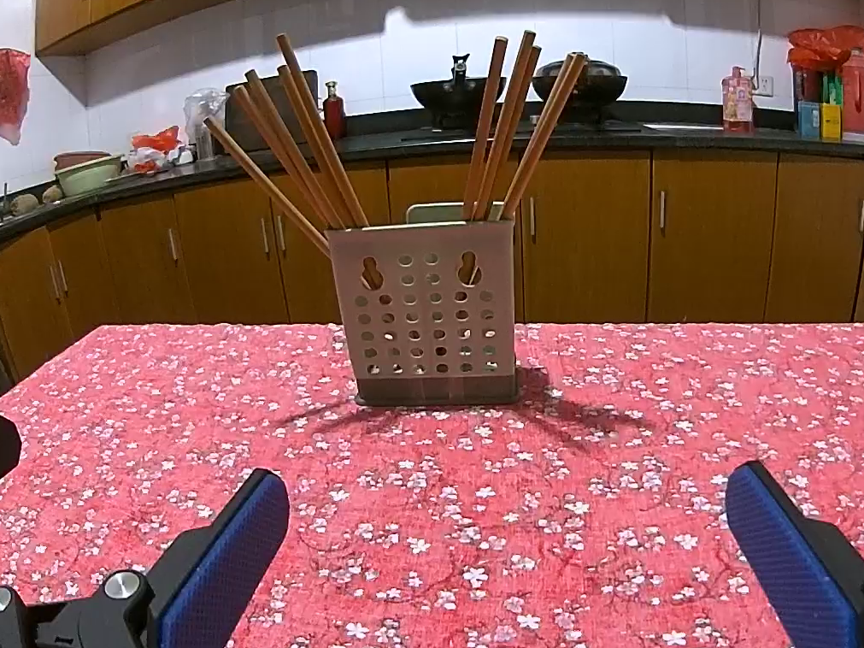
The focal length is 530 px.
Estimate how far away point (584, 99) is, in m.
1.558
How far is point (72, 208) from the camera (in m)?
1.309
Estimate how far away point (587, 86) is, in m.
1.523
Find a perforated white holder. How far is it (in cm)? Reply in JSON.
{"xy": [426, 293], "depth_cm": 36.5}
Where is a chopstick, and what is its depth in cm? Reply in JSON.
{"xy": [473, 189], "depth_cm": 32.9}
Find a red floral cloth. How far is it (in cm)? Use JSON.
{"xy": [507, 645], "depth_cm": 20.4}
